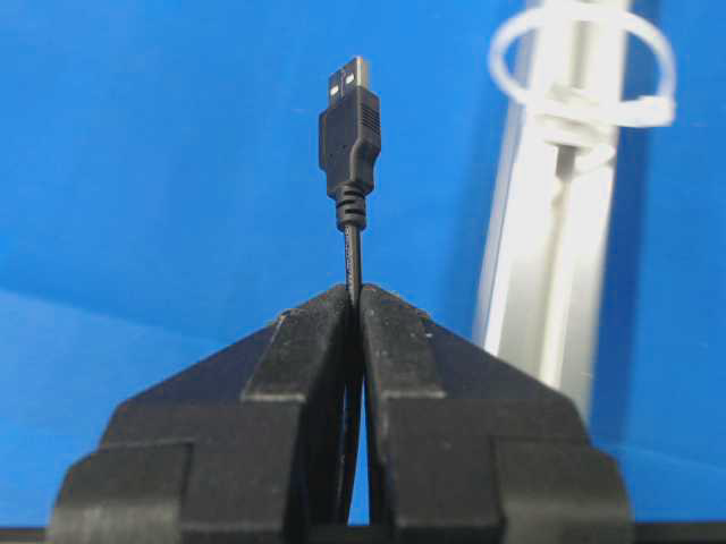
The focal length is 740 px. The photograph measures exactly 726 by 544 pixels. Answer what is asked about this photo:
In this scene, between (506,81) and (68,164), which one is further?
(68,164)

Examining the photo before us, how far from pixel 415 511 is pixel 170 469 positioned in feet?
0.07

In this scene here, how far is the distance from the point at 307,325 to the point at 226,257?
0.12 m

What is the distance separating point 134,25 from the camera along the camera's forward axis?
26.4 centimetres

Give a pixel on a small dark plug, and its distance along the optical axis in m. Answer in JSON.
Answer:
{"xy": [349, 119], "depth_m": 0.168}

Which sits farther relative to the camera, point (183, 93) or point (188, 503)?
point (183, 93)

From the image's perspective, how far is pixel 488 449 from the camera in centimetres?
7.2

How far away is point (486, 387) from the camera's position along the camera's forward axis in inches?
3.45

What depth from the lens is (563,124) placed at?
0.23 metres

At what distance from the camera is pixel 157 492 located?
0.212 ft

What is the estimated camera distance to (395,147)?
252 mm

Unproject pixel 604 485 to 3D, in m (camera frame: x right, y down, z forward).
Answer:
(0.022, 0.019, 0.067)

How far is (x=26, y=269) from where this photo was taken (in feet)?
0.75

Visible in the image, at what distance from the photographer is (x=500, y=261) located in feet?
0.71

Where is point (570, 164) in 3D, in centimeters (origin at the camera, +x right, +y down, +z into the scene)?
(6.5, -3.6, 22.6)

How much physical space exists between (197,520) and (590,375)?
163 mm

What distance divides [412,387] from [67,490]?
1.55 inches

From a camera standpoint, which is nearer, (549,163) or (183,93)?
(549,163)
